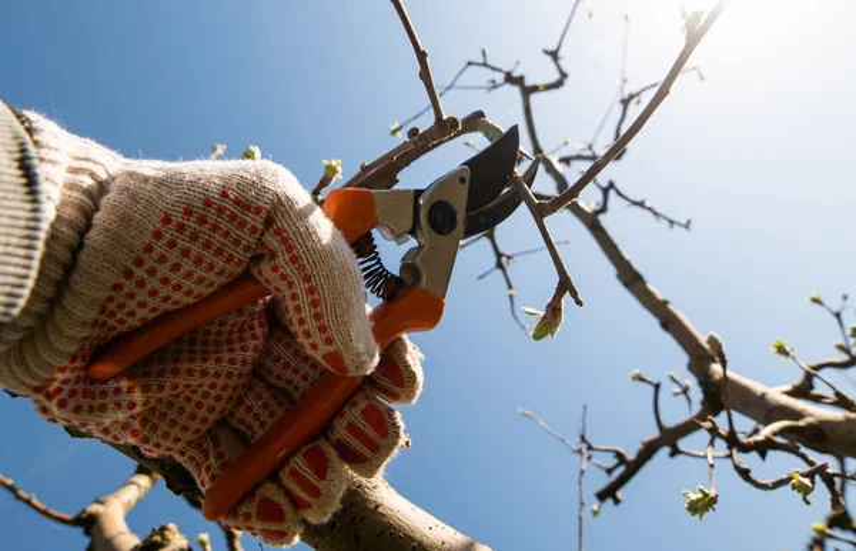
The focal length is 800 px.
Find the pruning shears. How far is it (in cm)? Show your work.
Pixel: (391, 319)
Edge pixels: (203, 507), (515, 156)
Size in the image = √((515 − 203)² + (507 − 156)²) = 470 px
Actual size ≈ 19.1 cm
Depth = focal length × actual size ÷ size in the image = 800 × 19.1 ÷ 470 = 32.5 cm
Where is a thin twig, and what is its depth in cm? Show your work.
Pixel: (548, 240)
Edge pixels: (517, 174), (577, 304)
Size in the image = √((577 − 517)² + (304 − 174)²) = 143 px
Actual size ≈ 6.0 cm
Depth = focal length × actual size ÷ size in the image = 800 × 6.0 ÷ 143 = 33.6 cm
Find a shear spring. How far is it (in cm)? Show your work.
Pixel: (375, 270)
Edge pixels: (358, 237), (391, 300)
Size in the image = √((391 − 358)² + (300 − 237)²) = 71 px
Actual size ≈ 2.9 cm
Depth = focal length × actual size ÷ size in the image = 800 × 2.9 ÷ 71 = 32.7 cm
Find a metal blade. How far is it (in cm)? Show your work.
Pixel: (491, 170)
Edge pixels: (468, 211), (515, 124)
Size in the image = √((515 − 468)² + (211 − 124)²) = 99 px
Actual size ≈ 4.5 cm
Depth = focal length × actual size ÷ size in the image = 800 × 4.5 ÷ 99 = 36.4 cm
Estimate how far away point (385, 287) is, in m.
0.328
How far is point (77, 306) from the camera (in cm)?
26.7
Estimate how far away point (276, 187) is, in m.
0.287
